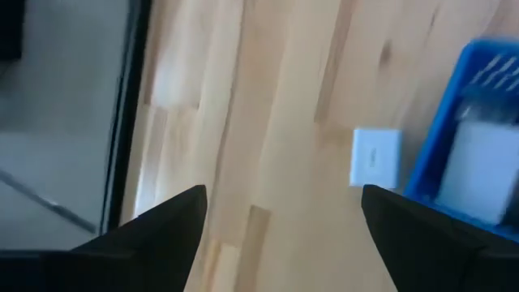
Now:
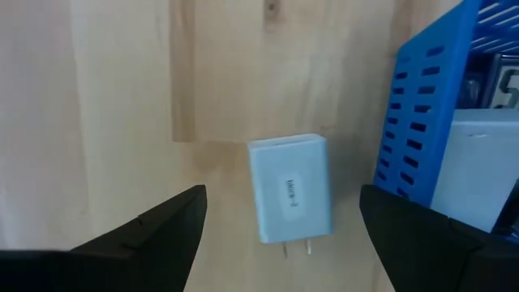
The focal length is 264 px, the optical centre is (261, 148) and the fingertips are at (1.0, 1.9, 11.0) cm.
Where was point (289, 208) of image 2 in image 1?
[369, 168]
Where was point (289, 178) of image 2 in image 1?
[373, 150]
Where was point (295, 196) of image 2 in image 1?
[374, 161]
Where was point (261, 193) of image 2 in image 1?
[354, 155]
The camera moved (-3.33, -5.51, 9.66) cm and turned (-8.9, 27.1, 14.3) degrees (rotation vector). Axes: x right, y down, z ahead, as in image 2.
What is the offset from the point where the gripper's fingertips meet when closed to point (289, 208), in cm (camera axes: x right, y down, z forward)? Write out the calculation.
Same point in image 1: (369, 168)
Lens distortion: small
With the camera's turn undone = (369, 168) rotated by (8.9, -27.1, -14.3) degrees = (236, 116)
Parallax in y = 116 − 208 = -92 px
Pixels from centre = 116 − 148 = -32 px
Depth = (focal length × move down − pixels from centre × move ahead) / parallax = (264 × (-5.51) − (-32) × 9.66) / (-92) = (-1454.64 − (-309.12)) / (-92) = -1145.52 / (-92) = 12.5 cm
Right of the camera = (x − centre x) × depth / focal length = (289 − 261) × 12.5 / 264 = 1.3 cm
Down from the camera = (y − centre y) × depth / focal length = (208 − 148) × 12.5 / 264 = 2.8 cm
Offset = (right, down, depth) − fingertips = (1.3, 2.8, 12.5) − (1.0, 1.9, 11.0) = (0.3, 0.9, 1.5) cm
Is that point where the fingertips would close? maybe
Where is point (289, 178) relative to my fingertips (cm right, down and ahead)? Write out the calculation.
Same point in image 1: (373, 150)
Lens distortion: small
With the camera's turn undone = (373, 150) rotated by (8.9, -27.1, -14.3) degrees = (236, 99)
Parallax in y = 99 − 178 = -79 px
Pixels from centre = 99 − 148 = -49 px
Depth = (focal length × move down − pixels from centre × move ahead) / parallax = (264 × (-5.51) − (-49) × 9.66) / (-79) = (-1454.64 − (-473.34)) / (-79) = -981.3 / (-79) = 12.4 cm
Right of the camera = (x − centre x) × depth / focal length = (289 − 261) × 12.4 / 264 = 1.3 cm
Down from the camera = (y − centre y) × depth / focal length = (178 − 148) × 12.4 / 264 = 1.4 cm
Offset = (right, down, depth) − fingertips = (1.3, 1.4, 12.4) − (1.0, 1.9, 11.0) = (0.3, -0.5, 1.4) cm
Is that point where the fingertips would close? no
